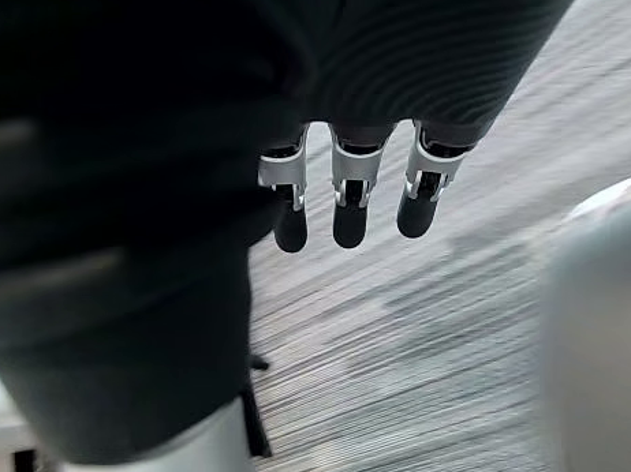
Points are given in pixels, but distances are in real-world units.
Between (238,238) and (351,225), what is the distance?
0.111 m

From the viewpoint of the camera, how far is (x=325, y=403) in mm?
621

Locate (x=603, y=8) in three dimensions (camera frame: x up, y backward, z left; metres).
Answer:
(0.297, -0.546, -0.376)

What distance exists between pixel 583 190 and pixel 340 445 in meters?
0.484

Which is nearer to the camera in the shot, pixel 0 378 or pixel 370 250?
pixel 0 378

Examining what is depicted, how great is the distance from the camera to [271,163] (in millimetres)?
114

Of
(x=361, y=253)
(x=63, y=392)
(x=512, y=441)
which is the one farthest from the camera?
(x=361, y=253)

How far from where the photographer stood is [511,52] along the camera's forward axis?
6.9 cm

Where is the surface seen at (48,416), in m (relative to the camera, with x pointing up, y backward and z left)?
(-0.024, -0.056, 0.036)

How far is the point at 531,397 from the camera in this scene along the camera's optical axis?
0.492 meters

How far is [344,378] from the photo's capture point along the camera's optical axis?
0.614 m

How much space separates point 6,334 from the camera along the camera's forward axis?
0.049 meters

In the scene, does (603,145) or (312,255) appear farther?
(312,255)

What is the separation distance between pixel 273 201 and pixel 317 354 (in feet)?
2.007

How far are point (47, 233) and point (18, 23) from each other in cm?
2.1

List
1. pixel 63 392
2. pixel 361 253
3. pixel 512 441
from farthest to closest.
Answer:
pixel 361 253 > pixel 512 441 > pixel 63 392

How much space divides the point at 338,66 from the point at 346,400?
0.607 meters

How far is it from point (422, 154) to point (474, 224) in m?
0.481

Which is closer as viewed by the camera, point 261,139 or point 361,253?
point 261,139

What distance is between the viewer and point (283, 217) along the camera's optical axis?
0.145 m

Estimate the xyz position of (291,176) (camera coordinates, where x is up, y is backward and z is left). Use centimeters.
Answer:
(1.8, -12.9, 0.7)

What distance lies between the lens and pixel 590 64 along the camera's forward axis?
0.539m

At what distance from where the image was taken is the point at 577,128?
1.739 feet
